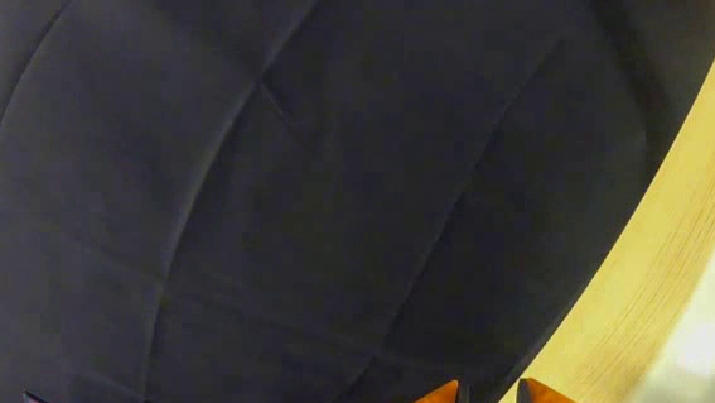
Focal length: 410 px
The additional distance from the camera to the surface at [502, 322], beyond the surface at [410, 128], is 11.0 centimetres.
The surface at [496, 18] has a depth from the camera of 58.6 centimetres.
The surface at [444, 349] lies at roughly 70.0 centimetres from the camera.
